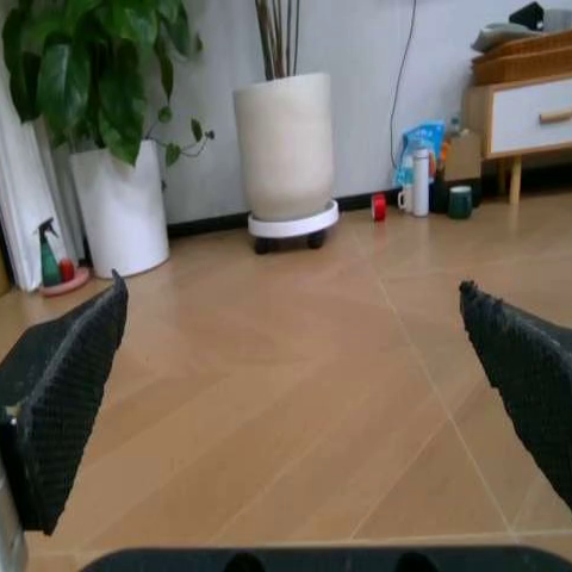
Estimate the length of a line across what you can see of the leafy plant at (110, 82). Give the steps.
Actual size ≈ 65.8 cm
Edges: (10, 82), (173, 82)
Size in the image = 173 - 10 = 163 px
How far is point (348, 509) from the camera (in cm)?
57.0
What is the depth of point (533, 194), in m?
1.764
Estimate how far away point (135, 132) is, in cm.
145.7
